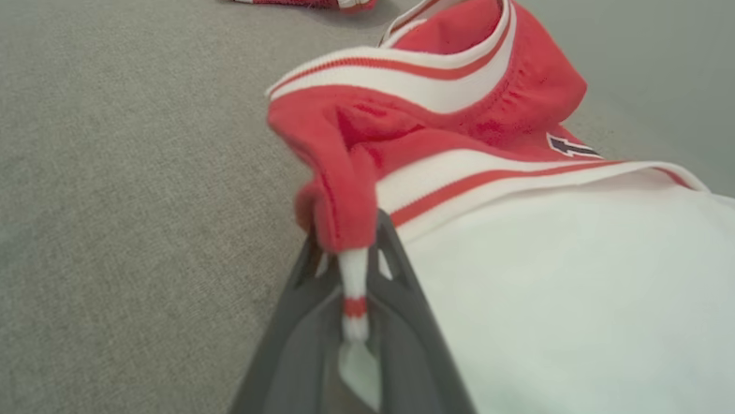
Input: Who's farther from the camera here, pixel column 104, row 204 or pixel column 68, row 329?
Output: pixel column 104, row 204
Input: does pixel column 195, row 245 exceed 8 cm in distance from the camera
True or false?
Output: True
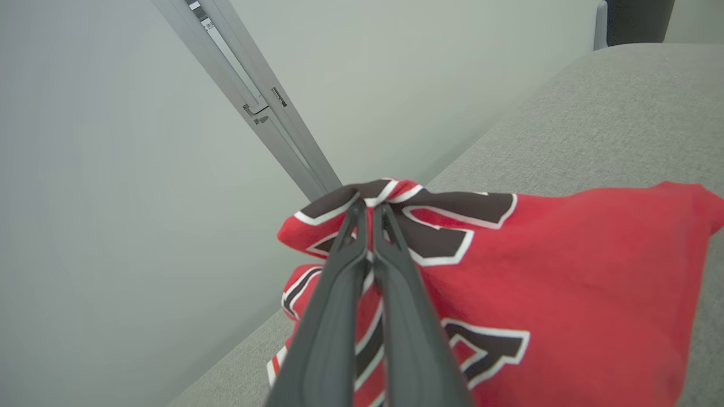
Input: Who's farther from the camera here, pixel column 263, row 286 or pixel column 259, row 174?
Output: pixel column 263, row 286
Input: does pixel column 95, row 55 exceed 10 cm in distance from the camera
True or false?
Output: True
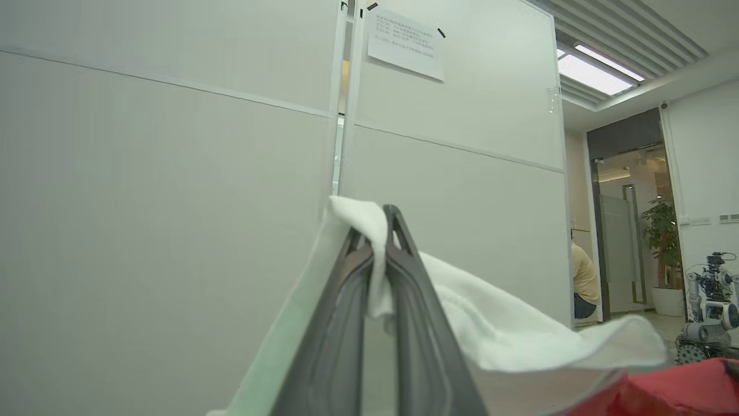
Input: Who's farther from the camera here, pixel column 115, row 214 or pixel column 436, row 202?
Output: pixel column 436, row 202
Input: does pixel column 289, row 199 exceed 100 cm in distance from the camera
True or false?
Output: False
